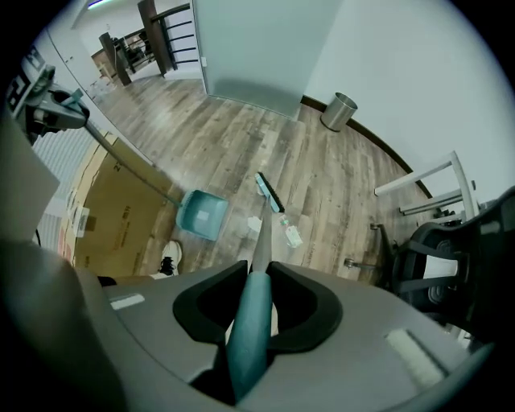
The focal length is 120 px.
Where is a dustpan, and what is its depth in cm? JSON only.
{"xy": [201, 213], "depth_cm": 64.3}
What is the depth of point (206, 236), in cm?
61.6
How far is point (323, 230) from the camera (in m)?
0.703
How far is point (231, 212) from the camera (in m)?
0.675
